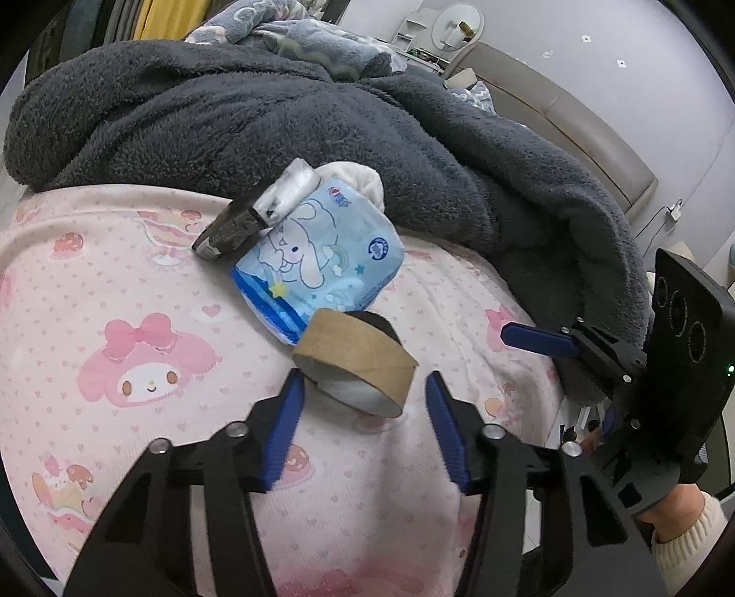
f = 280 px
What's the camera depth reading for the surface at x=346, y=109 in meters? 0.201 m
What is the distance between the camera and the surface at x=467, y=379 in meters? 0.170 m
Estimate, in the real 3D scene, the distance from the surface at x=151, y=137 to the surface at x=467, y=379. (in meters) 0.274 m
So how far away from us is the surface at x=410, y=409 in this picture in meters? 0.144 m
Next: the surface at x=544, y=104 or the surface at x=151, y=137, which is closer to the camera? The surface at x=151, y=137
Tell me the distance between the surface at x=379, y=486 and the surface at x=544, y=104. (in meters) 1.936 m
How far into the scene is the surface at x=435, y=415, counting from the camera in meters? 0.100 m
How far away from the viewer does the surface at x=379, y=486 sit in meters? 0.111 m
